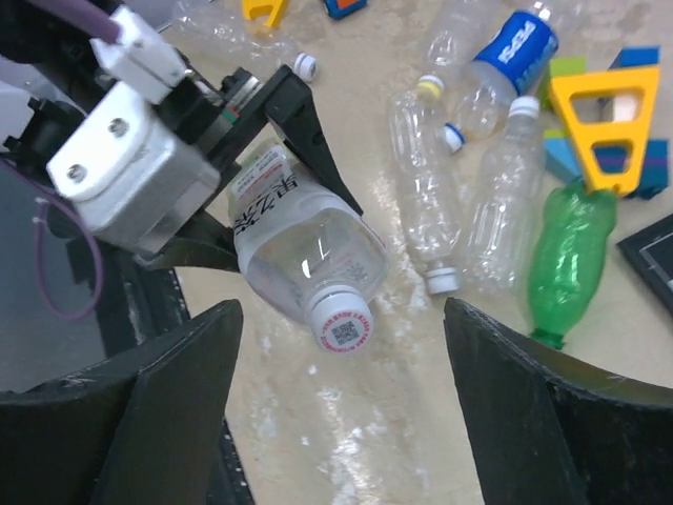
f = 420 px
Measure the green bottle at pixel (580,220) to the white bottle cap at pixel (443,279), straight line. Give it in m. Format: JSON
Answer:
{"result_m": 0.132}
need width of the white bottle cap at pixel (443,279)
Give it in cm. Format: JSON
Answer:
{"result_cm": 3.1}
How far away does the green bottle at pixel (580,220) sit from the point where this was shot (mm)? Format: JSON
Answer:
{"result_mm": 363}
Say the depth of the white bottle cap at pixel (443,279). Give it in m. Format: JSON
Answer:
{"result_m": 0.404}
